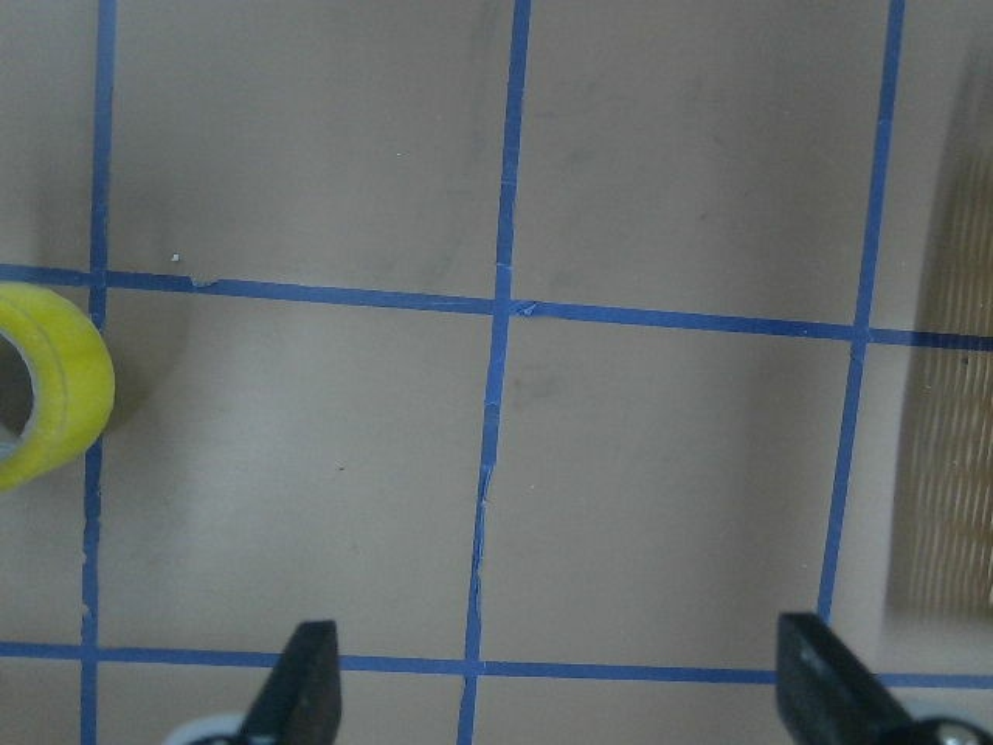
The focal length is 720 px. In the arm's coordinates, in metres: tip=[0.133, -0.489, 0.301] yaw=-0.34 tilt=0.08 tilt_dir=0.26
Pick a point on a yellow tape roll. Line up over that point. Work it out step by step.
Yellow tape roll: pixel (59, 348)
Going straight down, the gripper lands at: (489, 441)
Error right in the image ≈ -0.226 m
Error up in the image ≈ 0.066 m
Image right, in the arm's axes = (cos(yaw), sin(yaw)) = (cos(-0.34), sin(-0.34)) = (0.943, -0.333)
Image up, in the arm's axes = (-sin(yaw), cos(yaw)) = (0.333, 0.943)
Move = error right · image right + error up · image up = -0.226 · (0.943, -0.333) + 0.066 · (0.333, 0.943) = (-0.191, 0.137) m
New position = tip + move = (0.133, -0.489) + (-0.191, 0.137) = (-0.058, -0.352) m
Distance to move = √((-0.191)² + 0.137²) = 0.235 m
Lined up before the move (within 0.02 m)? 0.235 ≥ 0.02, so no
